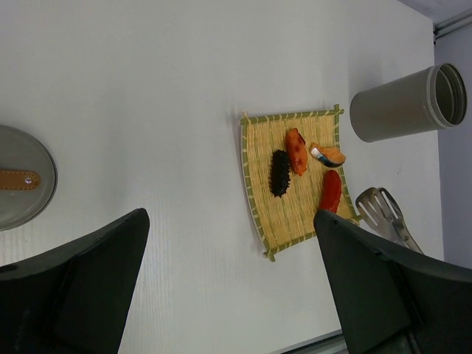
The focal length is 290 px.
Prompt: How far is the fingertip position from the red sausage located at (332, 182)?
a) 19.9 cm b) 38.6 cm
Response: b) 38.6 cm

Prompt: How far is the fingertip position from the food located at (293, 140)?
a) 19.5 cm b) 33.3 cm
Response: b) 33.3 cm

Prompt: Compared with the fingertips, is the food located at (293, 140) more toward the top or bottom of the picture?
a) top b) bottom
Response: a) top

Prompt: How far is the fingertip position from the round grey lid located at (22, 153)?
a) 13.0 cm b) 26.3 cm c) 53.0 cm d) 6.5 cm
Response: b) 26.3 cm

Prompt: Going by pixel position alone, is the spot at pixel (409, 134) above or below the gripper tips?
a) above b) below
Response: a) above

